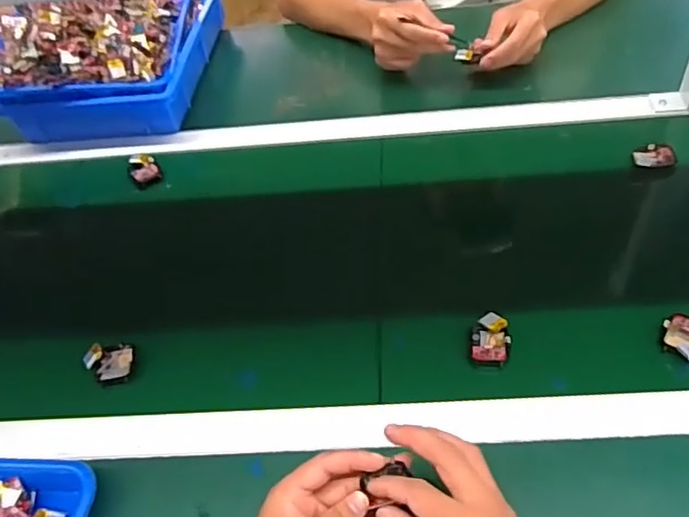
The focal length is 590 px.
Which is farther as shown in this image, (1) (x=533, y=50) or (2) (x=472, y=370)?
(1) (x=533, y=50)

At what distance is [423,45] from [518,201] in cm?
39.0

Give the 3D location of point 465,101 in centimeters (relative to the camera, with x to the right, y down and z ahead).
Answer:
(17.9, -22.3, 87.9)

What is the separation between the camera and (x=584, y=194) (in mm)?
1032

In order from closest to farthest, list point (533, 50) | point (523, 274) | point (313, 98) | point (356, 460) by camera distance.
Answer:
point (356, 460) → point (533, 50) → point (313, 98) → point (523, 274)

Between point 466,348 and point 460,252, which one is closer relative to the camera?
point 466,348

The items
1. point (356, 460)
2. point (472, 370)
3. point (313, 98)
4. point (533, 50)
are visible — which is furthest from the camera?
point (313, 98)

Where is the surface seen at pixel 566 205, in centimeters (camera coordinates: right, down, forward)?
(40.1, -9.2, 104.8)

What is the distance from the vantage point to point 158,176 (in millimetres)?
790

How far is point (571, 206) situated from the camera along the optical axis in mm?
1045

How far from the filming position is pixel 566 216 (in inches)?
41.45

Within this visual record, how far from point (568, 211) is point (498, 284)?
188 millimetres

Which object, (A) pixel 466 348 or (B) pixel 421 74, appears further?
(B) pixel 421 74

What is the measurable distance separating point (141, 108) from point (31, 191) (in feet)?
1.698

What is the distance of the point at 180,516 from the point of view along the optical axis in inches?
18.45

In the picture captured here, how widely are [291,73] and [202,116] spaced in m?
0.150

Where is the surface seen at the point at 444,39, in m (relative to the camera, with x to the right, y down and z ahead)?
(0.134, -0.278, 0.795)

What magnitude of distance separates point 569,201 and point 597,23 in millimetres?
284

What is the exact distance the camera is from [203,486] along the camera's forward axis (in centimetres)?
48.5

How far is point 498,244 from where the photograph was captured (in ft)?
3.617

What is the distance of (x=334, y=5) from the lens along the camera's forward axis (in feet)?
3.019

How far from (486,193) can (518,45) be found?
36.9cm

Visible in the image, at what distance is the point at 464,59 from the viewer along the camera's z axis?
0.791 meters
